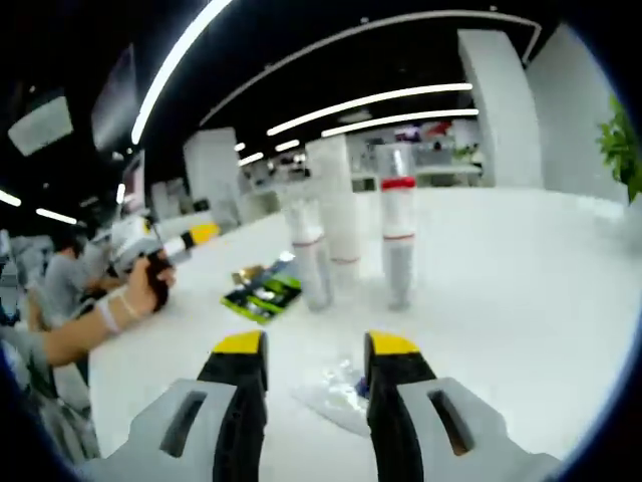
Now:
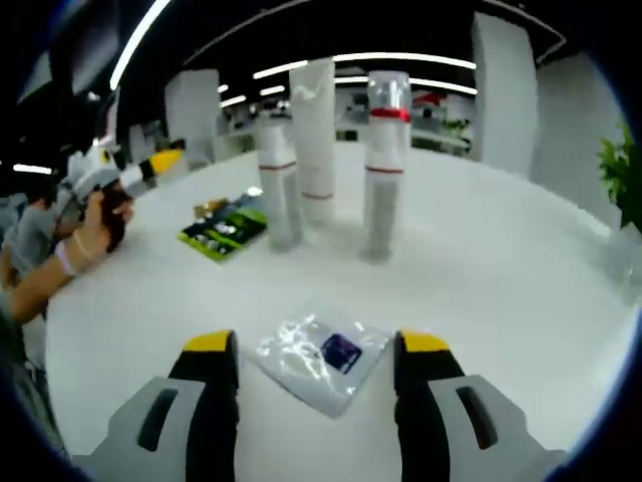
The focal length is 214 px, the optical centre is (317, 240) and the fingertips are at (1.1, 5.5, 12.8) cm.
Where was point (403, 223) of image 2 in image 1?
[423, 273]
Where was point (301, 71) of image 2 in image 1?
[316, 148]
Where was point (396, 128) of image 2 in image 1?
[404, 195]
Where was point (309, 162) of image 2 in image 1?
[335, 232]
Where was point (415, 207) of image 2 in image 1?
[433, 254]
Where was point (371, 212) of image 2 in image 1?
[391, 274]
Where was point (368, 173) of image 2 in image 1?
[385, 241]
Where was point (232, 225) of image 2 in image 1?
[270, 291]
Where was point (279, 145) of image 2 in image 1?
[308, 223]
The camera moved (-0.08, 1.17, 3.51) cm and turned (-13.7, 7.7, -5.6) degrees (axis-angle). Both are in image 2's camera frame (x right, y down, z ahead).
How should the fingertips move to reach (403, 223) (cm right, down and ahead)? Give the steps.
In image 1: (423, 273)
Lens distortion: too large to triangulate
Depth by eye ≈ 24.7 cm
Right of the camera ≈ 10.6 cm
Down from the camera ≈ -2.1 cm
Offset = (right, down, depth) − fingertips = (10.6, -2.1, 24.7) − (1.1, 5.5, 12.8) = (9.5, -7.6, 11.9) cm
Between the fingers? no
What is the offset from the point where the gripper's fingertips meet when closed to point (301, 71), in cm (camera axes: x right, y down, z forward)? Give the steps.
In image 1: (316, 148)
Lens distortion: too large to triangulate
Depth by eye ≈ 17.1 cm
Right of the camera ≈ -1.7 cm
Down from the camera ≈ -17.6 cm
Offset = (right, down, depth) − fingertips = (-1.7, -17.6, 17.1) − (1.1, 5.5, 12.8) = (-2.8, -23.1, 4.3) cm
Between the fingers? no
